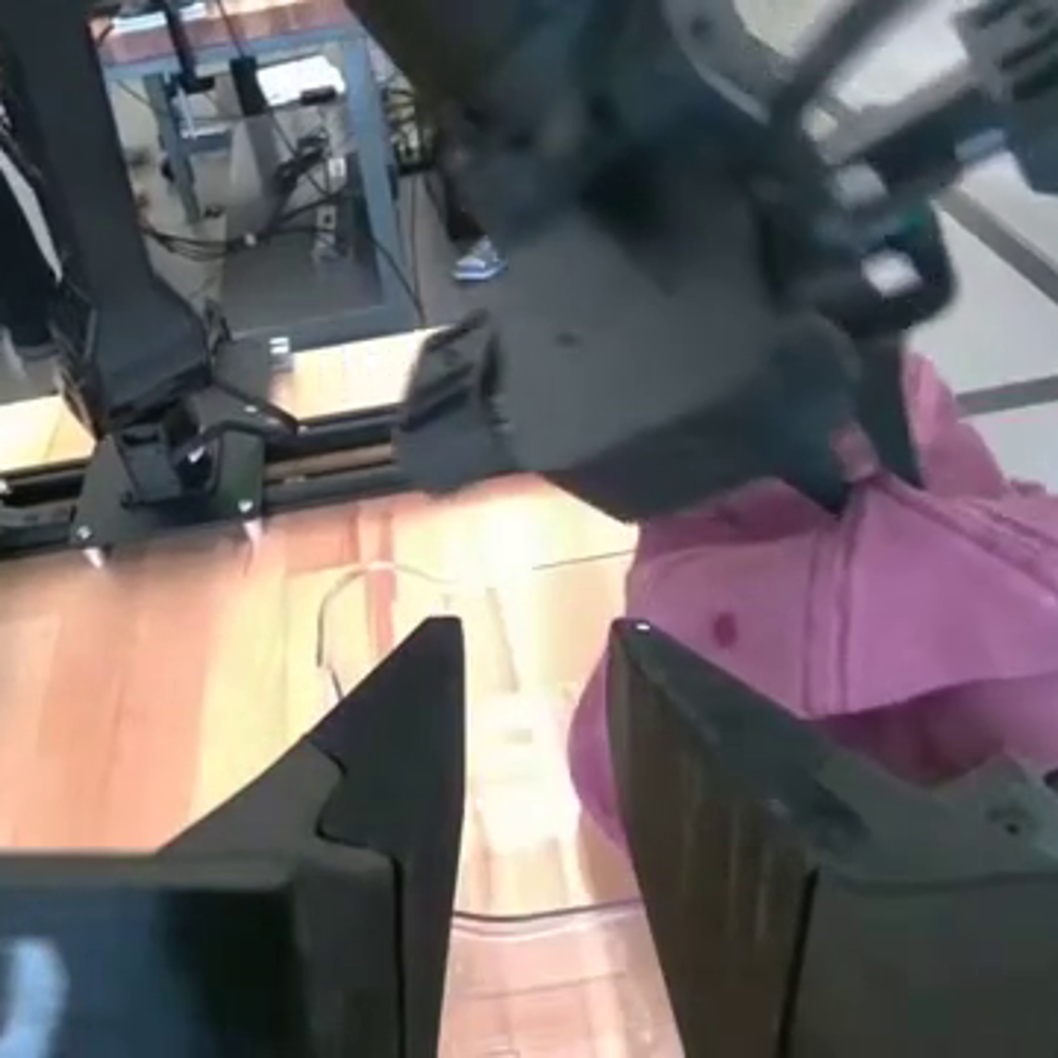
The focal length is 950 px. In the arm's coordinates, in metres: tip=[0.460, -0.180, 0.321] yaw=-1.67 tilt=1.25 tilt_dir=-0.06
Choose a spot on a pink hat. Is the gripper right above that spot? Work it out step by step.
Pink hat: at (968, 615)
Spot straight below the gripper: below the image
Error right in the image ≈ 0.117 m
Error up in the image ≈ 0.104 m
Image right, in the arm's axes = (cos(yaw), sin(yaw)) = (cos(-1.67), sin(-1.67)) = (-0.099, -0.995)
Image up, in the arm's axes = (-sin(yaw), cos(yaw)) = (0.995, -0.099)
Move = error right * image right + error up * image up = 0.117 * (-0.099, -0.995) + 0.104 * (0.995, -0.099) = (0.092, -0.127) m
Goal = tip + move = (0.460, -0.180) + (0.092, -0.127) = (0.552, -0.307) m
Distance to move = sqrt(0.092^2 + (-0.127)^2) = 0.157 m
Lined up (within 0.02 m)? 0.157 >= 0.02, so no
